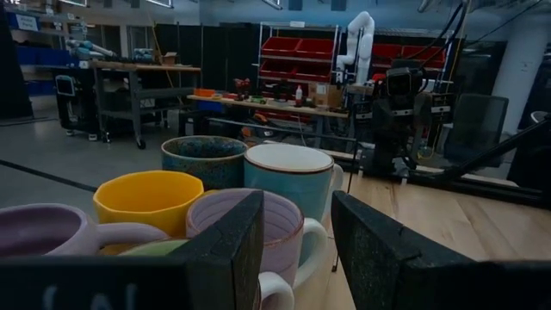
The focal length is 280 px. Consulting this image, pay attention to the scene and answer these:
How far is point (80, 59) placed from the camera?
3.83 meters

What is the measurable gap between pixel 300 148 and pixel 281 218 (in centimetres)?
10.7

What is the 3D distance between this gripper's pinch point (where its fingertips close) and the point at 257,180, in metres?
0.17

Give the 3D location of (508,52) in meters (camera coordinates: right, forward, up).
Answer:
(3.329, 3.976, 1.521)

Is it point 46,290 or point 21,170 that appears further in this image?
point 21,170

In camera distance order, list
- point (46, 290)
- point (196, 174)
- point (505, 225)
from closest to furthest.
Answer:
point (46, 290) < point (196, 174) < point (505, 225)

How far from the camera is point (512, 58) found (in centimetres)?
396.1

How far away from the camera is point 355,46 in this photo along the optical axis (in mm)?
2746

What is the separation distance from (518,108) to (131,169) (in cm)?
529.2

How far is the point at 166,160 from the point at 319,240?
188 millimetres

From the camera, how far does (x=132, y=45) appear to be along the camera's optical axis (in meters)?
4.36

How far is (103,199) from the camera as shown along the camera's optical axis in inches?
9.29

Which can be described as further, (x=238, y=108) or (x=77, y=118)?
(x=77, y=118)

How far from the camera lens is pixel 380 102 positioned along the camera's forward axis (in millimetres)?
552

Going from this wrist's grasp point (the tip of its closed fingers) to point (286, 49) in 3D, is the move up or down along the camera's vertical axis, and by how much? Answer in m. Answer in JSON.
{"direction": "up", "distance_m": 1.503}

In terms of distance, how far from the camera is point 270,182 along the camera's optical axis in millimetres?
273

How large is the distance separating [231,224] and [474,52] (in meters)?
5.27

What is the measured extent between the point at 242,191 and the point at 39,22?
5.56 meters

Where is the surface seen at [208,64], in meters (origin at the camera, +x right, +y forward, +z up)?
(-1.069, 4.322, 1.451)

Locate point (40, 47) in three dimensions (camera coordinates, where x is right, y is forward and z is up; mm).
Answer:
(-3609, 4206, 1673)

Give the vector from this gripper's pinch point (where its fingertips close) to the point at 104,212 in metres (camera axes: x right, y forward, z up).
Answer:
(-0.140, 0.099, -0.022)

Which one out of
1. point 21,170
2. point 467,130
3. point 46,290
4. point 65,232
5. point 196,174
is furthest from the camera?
point 467,130

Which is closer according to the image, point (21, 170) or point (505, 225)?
point (505, 225)

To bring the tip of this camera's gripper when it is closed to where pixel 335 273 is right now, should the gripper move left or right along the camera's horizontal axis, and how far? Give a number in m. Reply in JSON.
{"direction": "right", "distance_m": 0.062}

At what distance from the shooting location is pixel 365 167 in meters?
0.74

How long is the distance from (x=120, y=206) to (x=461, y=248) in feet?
1.60

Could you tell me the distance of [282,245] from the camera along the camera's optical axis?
18.6 centimetres
